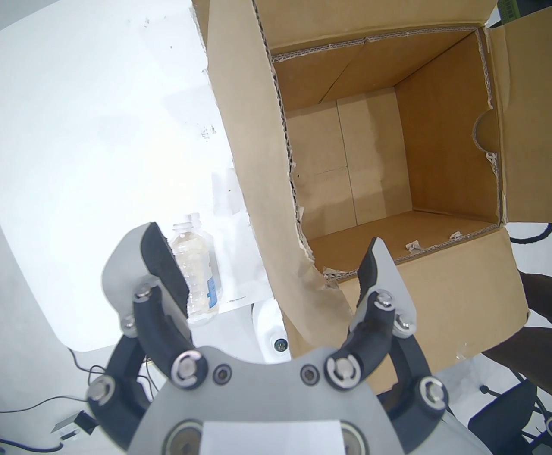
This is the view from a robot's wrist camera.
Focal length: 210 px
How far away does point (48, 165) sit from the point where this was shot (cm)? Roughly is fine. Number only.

32

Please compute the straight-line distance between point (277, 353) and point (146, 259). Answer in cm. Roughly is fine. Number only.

78

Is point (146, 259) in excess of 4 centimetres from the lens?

yes

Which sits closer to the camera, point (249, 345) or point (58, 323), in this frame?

point (58, 323)

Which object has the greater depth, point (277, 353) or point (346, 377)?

point (277, 353)

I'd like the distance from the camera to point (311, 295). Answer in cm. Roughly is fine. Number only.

12

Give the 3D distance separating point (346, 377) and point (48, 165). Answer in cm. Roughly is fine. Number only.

49

